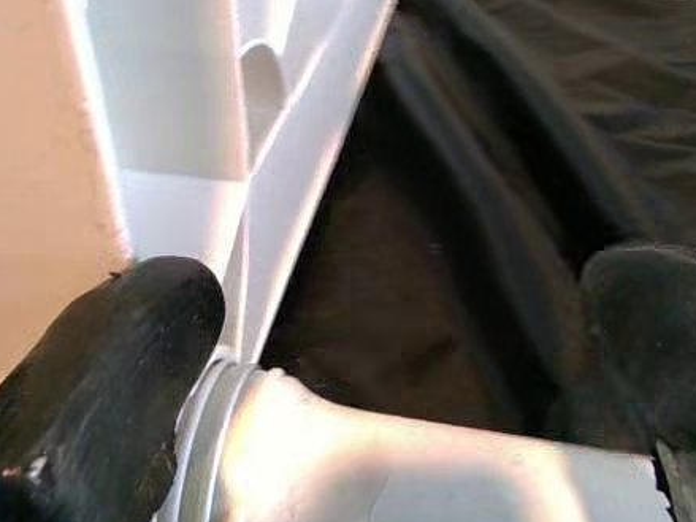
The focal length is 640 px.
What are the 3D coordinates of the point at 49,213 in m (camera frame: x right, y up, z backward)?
(-0.042, 0.007, -0.089)

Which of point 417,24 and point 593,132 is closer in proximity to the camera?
point 593,132

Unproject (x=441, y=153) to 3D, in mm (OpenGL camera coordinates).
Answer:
(43, 51, -296)

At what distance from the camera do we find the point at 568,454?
0.397ft

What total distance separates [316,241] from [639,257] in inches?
6.29

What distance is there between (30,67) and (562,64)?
0.370m

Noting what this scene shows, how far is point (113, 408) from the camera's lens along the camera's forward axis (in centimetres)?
6.7

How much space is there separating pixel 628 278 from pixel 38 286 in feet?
0.286

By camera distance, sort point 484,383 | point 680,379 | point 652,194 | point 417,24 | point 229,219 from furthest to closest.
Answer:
1. point 417,24
2. point 652,194
3. point 484,383
4. point 229,219
5. point 680,379

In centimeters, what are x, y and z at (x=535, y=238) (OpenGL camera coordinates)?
(7.1, 0.9, -24.2)

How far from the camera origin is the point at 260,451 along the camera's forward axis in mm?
111

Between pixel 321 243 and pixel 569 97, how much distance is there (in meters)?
0.193

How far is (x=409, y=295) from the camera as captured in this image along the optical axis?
21.6 centimetres

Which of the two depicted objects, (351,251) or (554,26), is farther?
(554,26)

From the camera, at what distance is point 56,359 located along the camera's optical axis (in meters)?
0.067

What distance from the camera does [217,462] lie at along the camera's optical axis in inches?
4.18

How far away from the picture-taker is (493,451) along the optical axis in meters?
0.120

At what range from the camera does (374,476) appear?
0.115 metres

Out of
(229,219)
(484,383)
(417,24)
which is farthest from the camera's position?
(417,24)

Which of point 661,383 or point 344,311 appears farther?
point 344,311

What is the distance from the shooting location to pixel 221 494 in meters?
0.104

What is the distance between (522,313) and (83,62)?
0.164 m

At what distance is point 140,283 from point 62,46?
3.0cm
